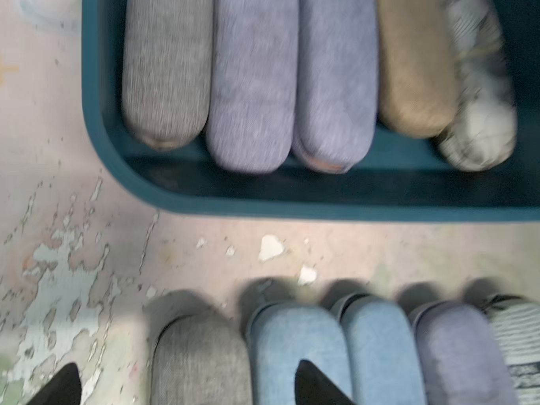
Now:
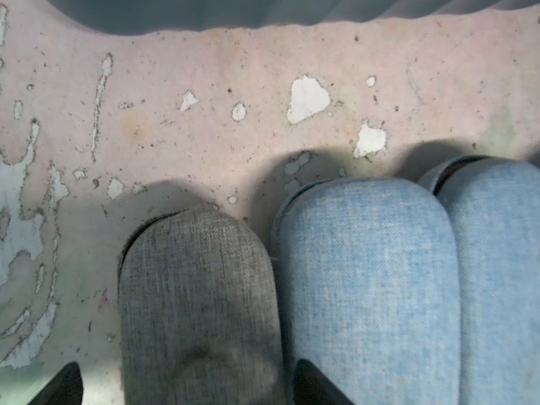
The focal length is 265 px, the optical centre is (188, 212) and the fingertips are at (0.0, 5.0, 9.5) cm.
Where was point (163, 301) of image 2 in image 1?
[183, 372]
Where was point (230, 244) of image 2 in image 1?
[225, 338]
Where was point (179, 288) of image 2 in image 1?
[194, 364]
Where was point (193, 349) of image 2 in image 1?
out of view
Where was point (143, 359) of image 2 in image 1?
out of view
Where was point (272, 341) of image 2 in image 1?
[247, 403]
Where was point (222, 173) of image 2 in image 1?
[218, 288]
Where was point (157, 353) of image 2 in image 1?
out of view
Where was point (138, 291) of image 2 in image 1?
[168, 364]
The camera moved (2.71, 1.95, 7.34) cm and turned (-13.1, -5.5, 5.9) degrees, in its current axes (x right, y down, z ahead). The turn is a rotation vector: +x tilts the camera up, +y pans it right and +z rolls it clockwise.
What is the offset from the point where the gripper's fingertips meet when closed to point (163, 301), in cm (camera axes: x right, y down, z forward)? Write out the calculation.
Match in image 1: (183, 372)
Lens distortion: small
Corrected for the turn = (183, 372) rotated by (13.1, 5.5, -5.9) degrees = (220, 297)
Disparity in x = 220 - 163 = 57 px
Pixels from centre = 220 - 188 = 32 px
Depth = (focal length * move right - pixels from centre * move ahead) / disparity = (265 * 2.71 - 32 * 7.34) / 57 = (718.15 - 234.88) / 57 = 483.27 / 57 = 8.5 cm
Right of the camera = (x - centre x) * depth / focal length = (163 - 188) * 8.5 / 265 = -0.8 cm
Down from the camera = (y - centre y) * depth / focal length = (301 - 212) * 8.5 / 265 = 2.9 cm
Offset = (right, down, depth) - fingertips = (-0.8, 2.9, 8.5) - (0.0, 5.0, 9.5) = (-0.8, -2.1, -1.0) cm
Would the fingertips close on that exact spot? no
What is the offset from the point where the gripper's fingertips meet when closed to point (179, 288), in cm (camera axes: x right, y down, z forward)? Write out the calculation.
Match in image 1: (194, 364)
Lens distortion: small
Corrected for the turn = (194, 364) rotated by (13.1, 5.5, -5.9) degrees = (229, 290)
Disparity in x = 229 - 179 = 50 px
Pixels from centre = 229 - 188 = 41 px
Depth = (focal length * move right - pixels from centre * move ahead) / disparity = (265 * 2.71 - 41 * 7.34) / 50 = (718.15 - 300.94) / 50 = 417.21 / 50 = 8.3 cm
Right of the camera: about -0.3 cm
Down from the camera: about 2.2 cm
Offset = (right, down, depth) - fingertips = (-0.3, 2.2, 8.3) - (0.0, 5.0, 9.5) = (-0.3, -2.8, -1.2) cm
Would the fingertips close on that exact spot? no
